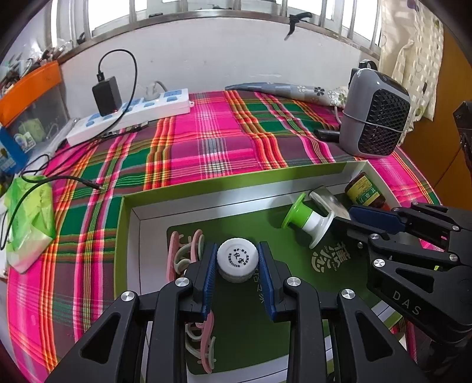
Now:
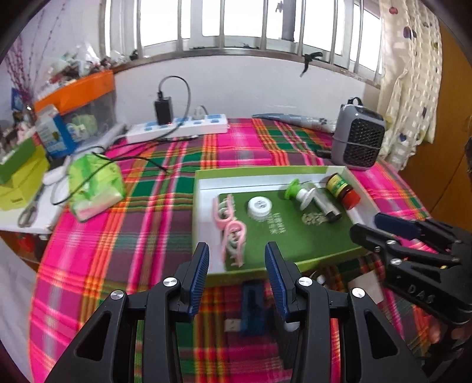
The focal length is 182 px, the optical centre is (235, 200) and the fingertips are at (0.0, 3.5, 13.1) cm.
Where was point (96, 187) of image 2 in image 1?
[19, 233]
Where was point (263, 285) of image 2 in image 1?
out of view
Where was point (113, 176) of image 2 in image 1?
[37, 209]
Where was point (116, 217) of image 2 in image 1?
[49, 269]
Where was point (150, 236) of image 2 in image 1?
[83, 305]
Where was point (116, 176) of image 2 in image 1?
[41, 208]
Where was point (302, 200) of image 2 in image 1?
[313, 236]
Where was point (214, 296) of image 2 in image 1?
out of view
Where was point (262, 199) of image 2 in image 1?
[242, 245]
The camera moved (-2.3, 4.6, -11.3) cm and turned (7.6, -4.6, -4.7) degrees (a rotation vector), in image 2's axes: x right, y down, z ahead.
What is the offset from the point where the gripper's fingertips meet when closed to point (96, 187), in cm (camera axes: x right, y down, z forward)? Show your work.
In image 1: (19, 233)
Lens distortion: too large to triangulate
Depth by eye ≈ 20.6 cm
Right of the camera ≈ -20.0 cm
Down from the camera ≈ -1.9 cm
Offset = (right, down, depth) - fingertips = (-20.0, -1.9, 20.6) - (0.0, 3.5, 13.1) = (-20.0, -5.4, 7.5) cm
Between the fingers? no
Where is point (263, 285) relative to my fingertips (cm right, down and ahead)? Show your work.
In image 1: out of view, so can't triangulate
Depth by eye ≈ 15.4 cm
Right of the camera ≈ 2.6 cm
Down from the camera ≈ 7.8 cm
Offset = (right, down, depth) - fingertips = (2.6, 7.8, 15.4) - (0.0, 3.5, 13.1) = (2.6, 4.3, 2.3) cm
Between the fingers? no
